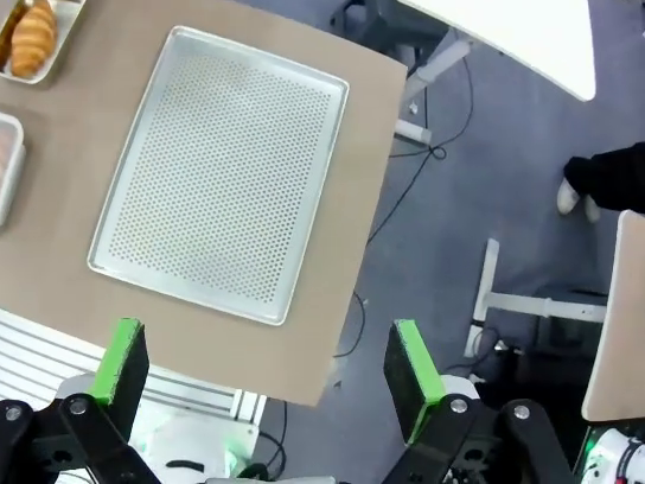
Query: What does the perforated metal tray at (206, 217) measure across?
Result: 12.1 in.
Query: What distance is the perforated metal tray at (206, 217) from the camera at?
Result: 25.0 in.
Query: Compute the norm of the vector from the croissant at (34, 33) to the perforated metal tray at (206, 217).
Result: 16.2 in.
